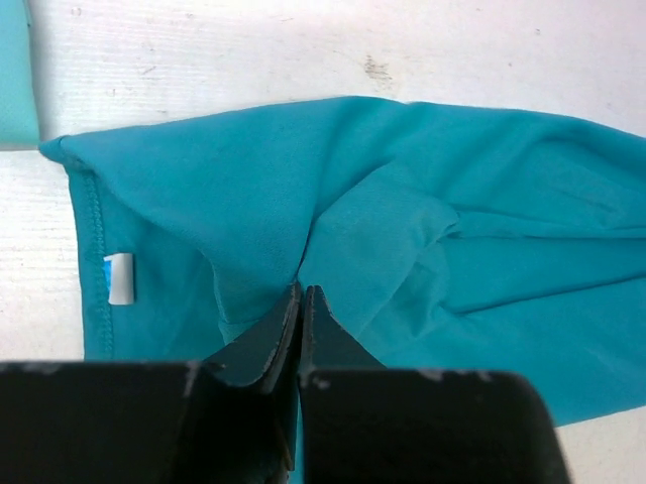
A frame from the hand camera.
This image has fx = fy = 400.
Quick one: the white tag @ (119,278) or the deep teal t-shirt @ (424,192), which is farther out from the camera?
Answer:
the deep teal t-shirt
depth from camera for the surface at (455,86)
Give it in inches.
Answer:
~10.6 in
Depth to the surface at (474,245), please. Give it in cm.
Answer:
~26.4 cm
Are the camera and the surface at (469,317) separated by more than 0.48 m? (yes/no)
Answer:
no
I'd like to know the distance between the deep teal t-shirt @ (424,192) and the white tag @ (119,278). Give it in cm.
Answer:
~18.0 cm
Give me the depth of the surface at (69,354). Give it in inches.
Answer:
~7.7 in
